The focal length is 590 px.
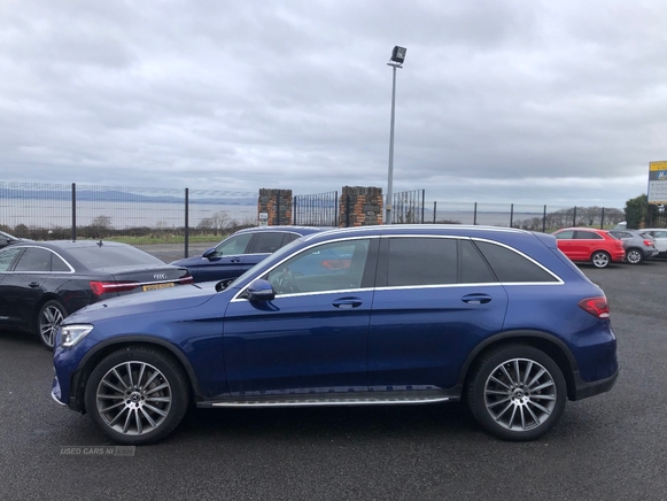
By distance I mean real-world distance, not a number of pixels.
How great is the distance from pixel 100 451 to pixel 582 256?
20104mm

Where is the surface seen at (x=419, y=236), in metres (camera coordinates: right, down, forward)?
(0.73, -0.12, 5.00)

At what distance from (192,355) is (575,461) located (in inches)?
117

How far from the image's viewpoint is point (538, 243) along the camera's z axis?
5.03m

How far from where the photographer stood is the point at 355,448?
4.53m

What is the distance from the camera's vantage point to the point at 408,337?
15.1 feet

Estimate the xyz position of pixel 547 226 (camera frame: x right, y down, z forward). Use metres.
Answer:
(12.34, -1.36, 33.94)

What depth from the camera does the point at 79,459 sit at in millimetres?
4330

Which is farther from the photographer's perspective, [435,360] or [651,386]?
[651,386]

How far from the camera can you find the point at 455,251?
4917mm

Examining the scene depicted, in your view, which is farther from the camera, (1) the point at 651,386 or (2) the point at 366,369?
(1) the point at 651,386

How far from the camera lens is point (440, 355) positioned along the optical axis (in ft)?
15.1

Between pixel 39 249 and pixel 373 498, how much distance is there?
640cm

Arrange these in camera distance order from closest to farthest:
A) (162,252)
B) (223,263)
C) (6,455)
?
(6,455) < (223,263) < (162,252)

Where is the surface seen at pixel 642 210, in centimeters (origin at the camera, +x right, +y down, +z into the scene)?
(1960, -251, 3725)

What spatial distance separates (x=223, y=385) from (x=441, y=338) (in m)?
1.75

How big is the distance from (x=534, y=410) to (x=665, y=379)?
2.55 m

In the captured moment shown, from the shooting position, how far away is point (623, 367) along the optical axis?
6.82 metres

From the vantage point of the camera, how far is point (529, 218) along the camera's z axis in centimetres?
3311

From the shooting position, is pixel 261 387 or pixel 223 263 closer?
pixel 261 387

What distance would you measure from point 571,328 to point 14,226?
15.9 m

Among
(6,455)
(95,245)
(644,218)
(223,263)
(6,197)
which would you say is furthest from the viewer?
(644,218)

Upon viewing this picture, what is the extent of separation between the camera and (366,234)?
16.4ft
